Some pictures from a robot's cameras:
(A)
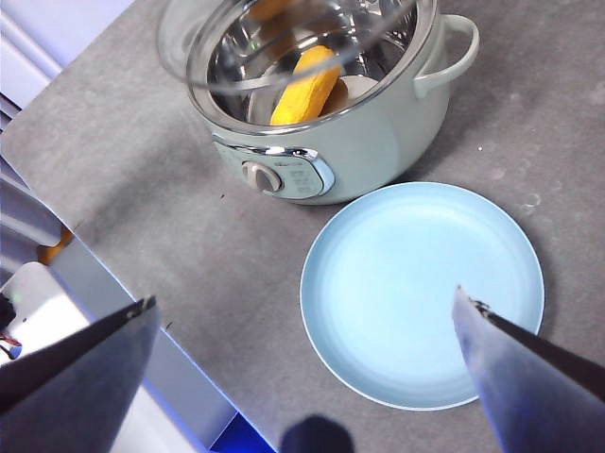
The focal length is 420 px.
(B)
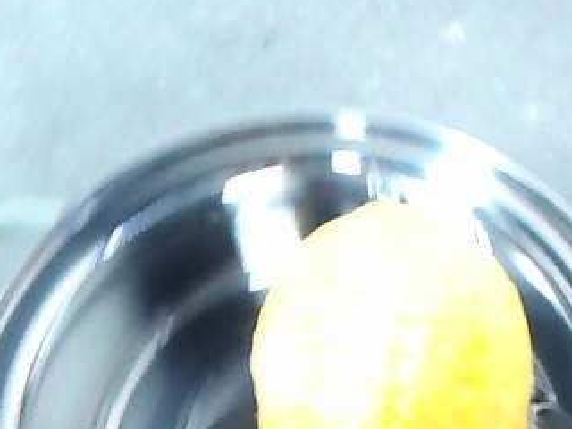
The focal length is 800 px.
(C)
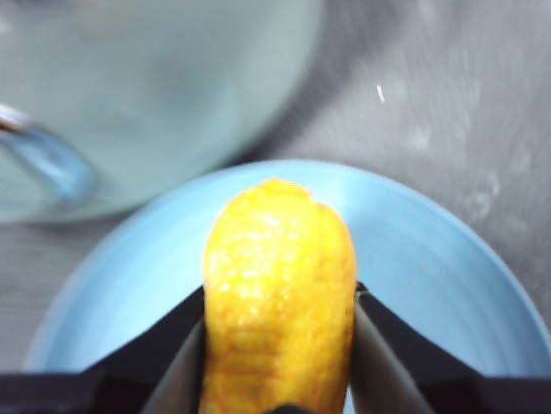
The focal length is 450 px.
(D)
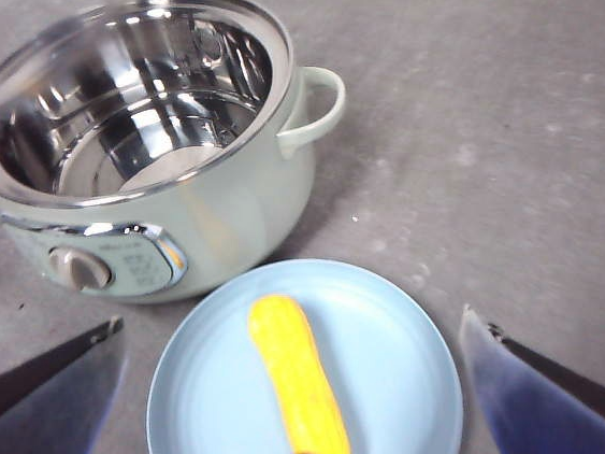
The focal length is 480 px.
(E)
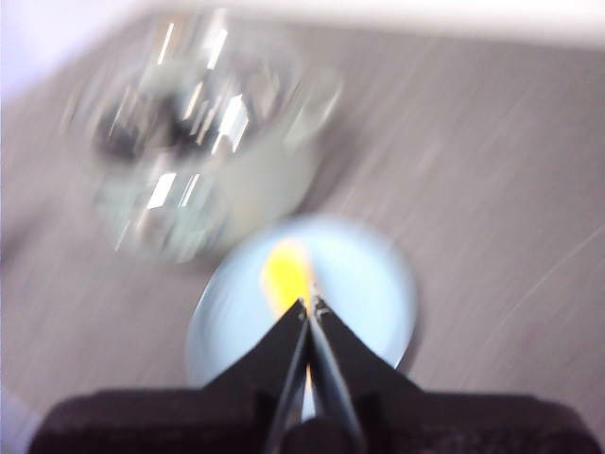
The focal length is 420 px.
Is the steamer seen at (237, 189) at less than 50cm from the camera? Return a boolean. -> true
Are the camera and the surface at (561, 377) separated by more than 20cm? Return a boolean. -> true
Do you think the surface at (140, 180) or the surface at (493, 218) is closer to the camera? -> the surface at (140, 180)
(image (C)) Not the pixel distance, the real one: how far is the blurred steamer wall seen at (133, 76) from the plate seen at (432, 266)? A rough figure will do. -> 14cm
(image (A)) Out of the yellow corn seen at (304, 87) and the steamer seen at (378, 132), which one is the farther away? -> the yellow corn
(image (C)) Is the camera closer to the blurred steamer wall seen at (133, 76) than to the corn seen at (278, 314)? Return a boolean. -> false
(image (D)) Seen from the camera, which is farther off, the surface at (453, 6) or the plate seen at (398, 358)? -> the surface at (453, 6)
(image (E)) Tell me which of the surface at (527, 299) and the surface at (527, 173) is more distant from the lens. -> the surface at (527, 173)
